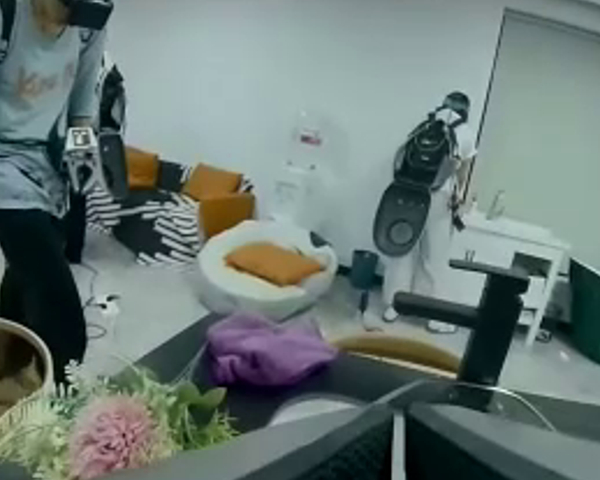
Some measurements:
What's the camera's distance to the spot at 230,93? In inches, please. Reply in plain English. The spot at 230,93 lies at roughly 125.4 inches from the camera.
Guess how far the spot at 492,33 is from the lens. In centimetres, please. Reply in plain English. The depth of the spot at 492,33 is 224.2 centimetres.
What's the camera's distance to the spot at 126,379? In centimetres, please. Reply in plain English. Measured from the camera, the spot at 126,379 is 29.7 centimetres away.
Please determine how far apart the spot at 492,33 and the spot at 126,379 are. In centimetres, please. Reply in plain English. distance from the spot at 492,33 to the spot at 126,379 is roughly 310.1 centimetres
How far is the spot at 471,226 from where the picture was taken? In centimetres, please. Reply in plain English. The camera sees the spot at 471,226 at a depth of 215.6 centimetres.
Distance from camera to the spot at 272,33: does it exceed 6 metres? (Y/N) N
